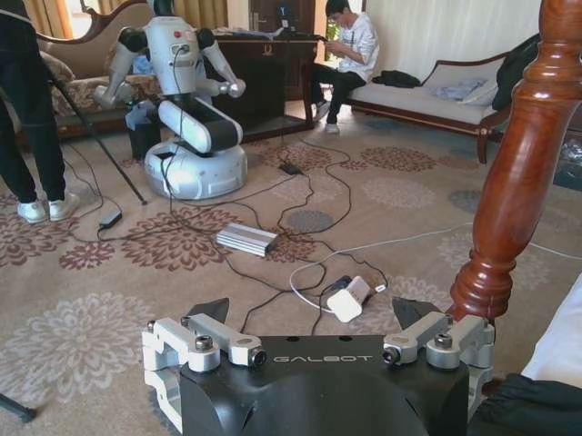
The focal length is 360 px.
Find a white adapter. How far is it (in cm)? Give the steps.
Location: (346, 302)
Edges: (343, 289), (361, 312)
Span in pixels = sqrt((361 - 343)**2 + (312 - 289)**2) = 29 px
Physical span ~ 9.6 cm
Depth = focal length * physical span / span in pixels = 360 * 9.6 / 29 = 119.2 cm
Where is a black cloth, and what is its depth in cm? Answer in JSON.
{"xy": [23, 70], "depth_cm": 140.2}
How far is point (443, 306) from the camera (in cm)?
133.1
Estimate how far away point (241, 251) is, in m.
1.61
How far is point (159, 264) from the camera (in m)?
1.49
